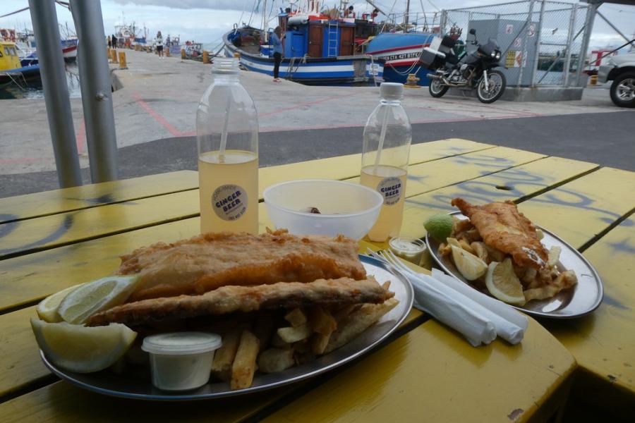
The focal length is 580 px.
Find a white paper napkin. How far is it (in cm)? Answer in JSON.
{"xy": [466, 309], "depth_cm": 52.2}
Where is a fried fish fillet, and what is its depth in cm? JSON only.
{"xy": [246, 301], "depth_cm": 42.6}
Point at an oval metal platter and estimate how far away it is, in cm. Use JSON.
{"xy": [271, 379], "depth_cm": 42.8}
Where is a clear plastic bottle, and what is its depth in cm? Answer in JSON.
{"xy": [227, 153], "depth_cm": 66.3}
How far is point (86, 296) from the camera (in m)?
0.450
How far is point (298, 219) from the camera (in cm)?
61.6
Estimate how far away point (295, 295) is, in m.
0.433
